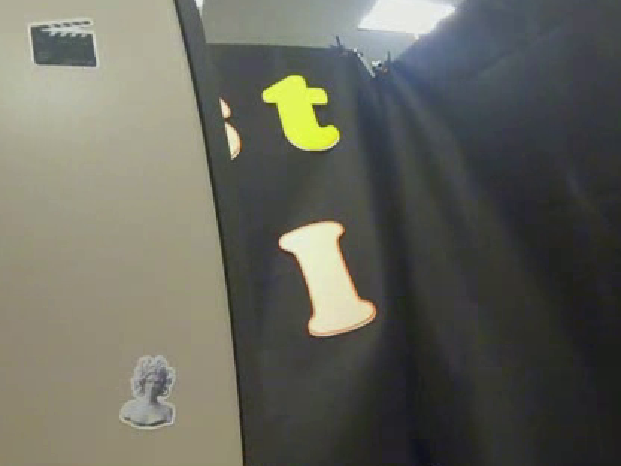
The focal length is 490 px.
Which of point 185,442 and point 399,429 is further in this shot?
point 399,429

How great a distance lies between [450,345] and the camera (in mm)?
1009

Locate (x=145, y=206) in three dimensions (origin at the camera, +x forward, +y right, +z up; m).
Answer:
(0.252, -0.090, 0.017)

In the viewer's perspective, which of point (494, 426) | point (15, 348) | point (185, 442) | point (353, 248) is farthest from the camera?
point (353, 248)

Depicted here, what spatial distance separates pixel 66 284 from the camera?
215 millimetres

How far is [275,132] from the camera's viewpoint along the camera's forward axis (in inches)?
48.97

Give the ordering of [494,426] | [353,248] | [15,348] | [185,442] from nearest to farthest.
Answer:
[15,348] < [185,442] < [494,426] < [353,248]

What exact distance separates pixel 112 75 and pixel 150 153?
0.198ft

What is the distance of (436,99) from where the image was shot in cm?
116.7

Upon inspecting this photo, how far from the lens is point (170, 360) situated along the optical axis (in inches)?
9.63

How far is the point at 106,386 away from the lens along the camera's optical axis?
0.22 metres

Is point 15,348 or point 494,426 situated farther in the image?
point 494,426

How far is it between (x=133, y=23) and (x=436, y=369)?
96.5 cm

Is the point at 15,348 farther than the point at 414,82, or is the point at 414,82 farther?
the point at 414,82

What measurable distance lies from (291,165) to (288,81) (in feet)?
1.11

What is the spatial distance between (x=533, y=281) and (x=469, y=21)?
0.65m

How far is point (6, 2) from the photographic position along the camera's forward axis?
21.8cm

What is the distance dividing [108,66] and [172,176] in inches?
3.45

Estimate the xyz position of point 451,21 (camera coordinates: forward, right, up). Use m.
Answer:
(1.050, 0.400, 0.570)

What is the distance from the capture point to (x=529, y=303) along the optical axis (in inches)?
36.89

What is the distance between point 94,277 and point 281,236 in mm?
863

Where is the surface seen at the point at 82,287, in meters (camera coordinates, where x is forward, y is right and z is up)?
(0.221, -0.114, -0.031)

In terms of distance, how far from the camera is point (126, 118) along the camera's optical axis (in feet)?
0.84
